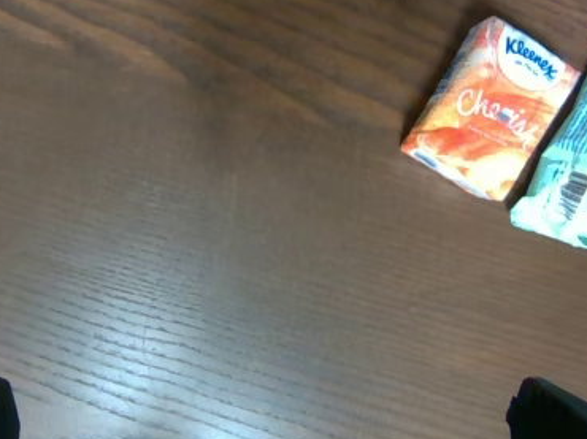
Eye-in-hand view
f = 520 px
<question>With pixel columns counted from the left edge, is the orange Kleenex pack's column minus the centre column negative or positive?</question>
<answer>Positive</answer>
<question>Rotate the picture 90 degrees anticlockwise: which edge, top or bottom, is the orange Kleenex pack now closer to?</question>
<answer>Top</answer>
